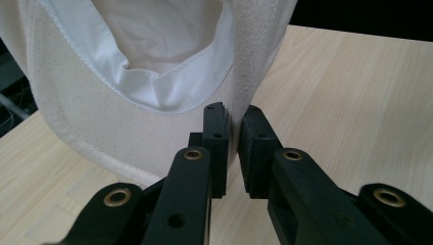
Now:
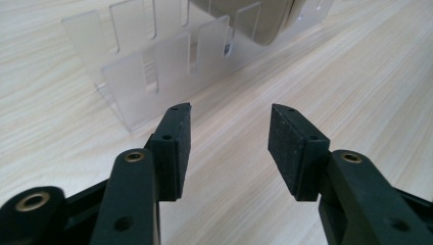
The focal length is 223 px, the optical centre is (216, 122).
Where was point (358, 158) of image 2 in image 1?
on the gripper
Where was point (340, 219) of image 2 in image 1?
on the gripper
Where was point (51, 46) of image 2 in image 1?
out of view
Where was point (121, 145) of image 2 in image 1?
out of view
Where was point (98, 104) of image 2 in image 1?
out of view
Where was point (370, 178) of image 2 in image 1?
on the gripper
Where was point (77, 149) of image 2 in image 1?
out of view
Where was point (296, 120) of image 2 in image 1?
on the gripper
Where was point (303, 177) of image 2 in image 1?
on the gripper
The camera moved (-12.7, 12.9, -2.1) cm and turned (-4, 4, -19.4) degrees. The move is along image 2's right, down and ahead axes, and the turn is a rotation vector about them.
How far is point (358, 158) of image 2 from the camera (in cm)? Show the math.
Match in image 1: it moves with the camera, so can't triangulate
Depth ≈ 7.3 cm
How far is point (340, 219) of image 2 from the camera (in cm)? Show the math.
Match in image 1: it moves with the camera, so can't triangulate
Depth ≈ 6.9 cm
